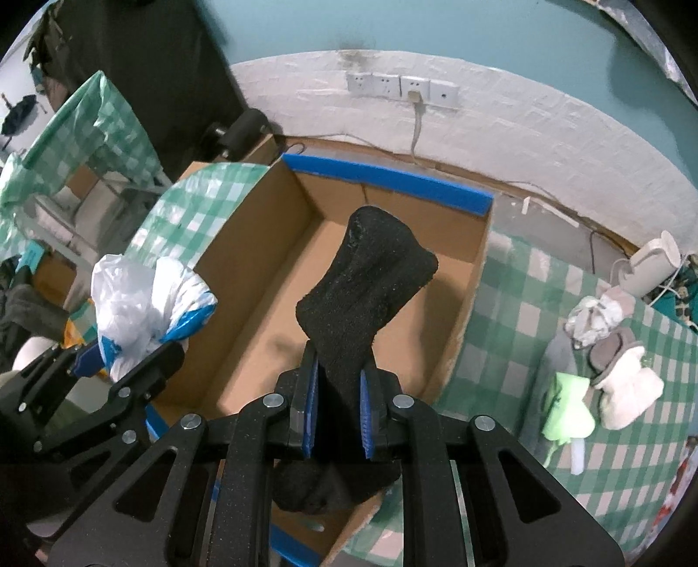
which farther pixel (371,417) or pixel (387,343)	pixel (387,343)
spatial distance pixel (494,230) to pixel (255,275)	292 mm
additional distance pixel (278,131) beyond pixel (255,275)	717 mm
pixel (278,131) to pixel (387,343) dist	1093 mm
